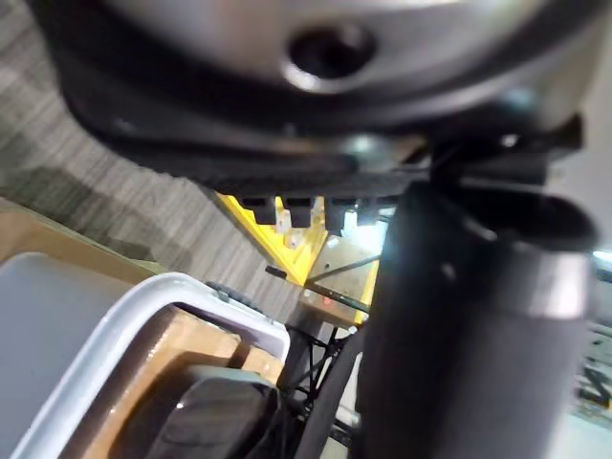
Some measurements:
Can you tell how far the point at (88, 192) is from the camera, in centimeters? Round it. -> 73 cm
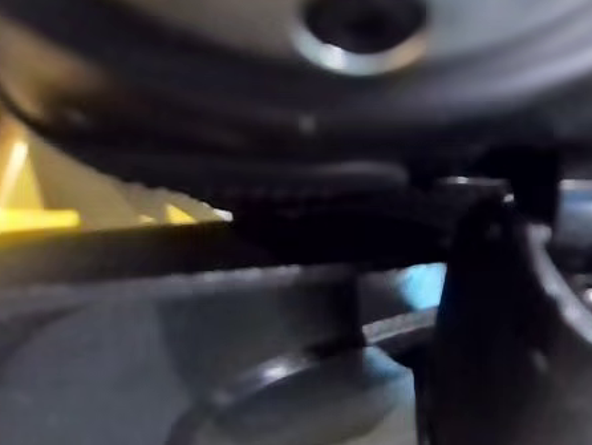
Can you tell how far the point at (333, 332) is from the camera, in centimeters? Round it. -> 8 cm
